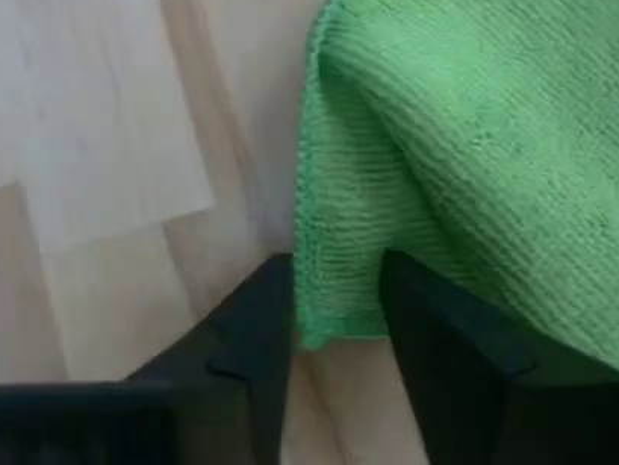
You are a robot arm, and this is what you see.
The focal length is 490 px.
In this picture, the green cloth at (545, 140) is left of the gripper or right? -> right
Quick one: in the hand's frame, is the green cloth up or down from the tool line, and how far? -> 3.0 centimetres up
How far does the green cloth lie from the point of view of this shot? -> 10.0 centimetres
